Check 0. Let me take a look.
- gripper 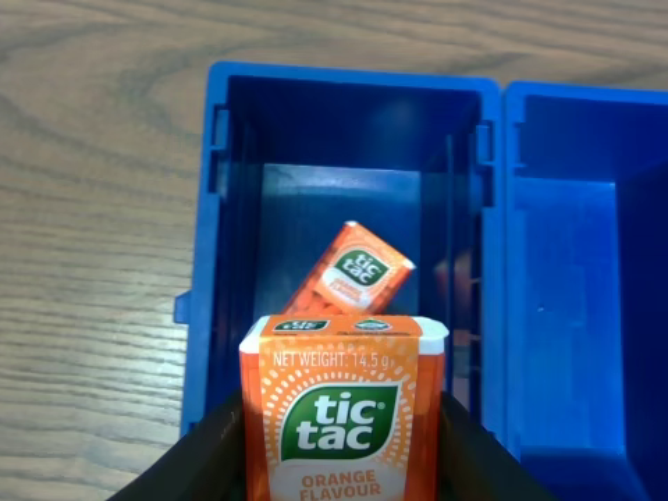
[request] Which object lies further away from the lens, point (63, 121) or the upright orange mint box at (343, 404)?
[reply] It's point (63, 121).
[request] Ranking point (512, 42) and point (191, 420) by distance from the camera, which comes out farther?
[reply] That's point (512, 42).
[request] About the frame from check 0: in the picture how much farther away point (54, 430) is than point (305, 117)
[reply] Depth difference is 2.7 centimeters.
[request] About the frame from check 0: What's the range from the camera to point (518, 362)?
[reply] The camera is 13.9 centimeters from point (518, 362).
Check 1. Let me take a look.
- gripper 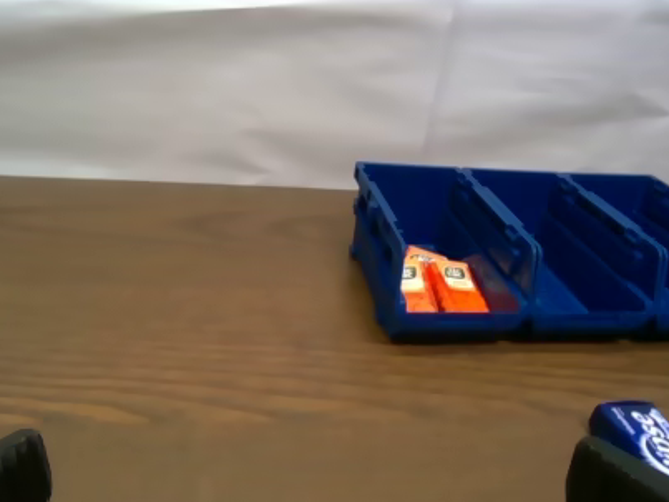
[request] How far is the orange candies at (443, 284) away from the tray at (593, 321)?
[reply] Just about 10.8 centimeters.
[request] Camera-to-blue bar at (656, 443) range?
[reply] I'd estimate 30.7 centimeters.
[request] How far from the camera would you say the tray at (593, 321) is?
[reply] It's about 40.0 centimeters away.
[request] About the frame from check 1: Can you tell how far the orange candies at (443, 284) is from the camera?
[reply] About 41.7 centimeters from the camera.
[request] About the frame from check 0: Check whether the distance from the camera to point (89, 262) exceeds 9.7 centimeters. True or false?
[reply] true
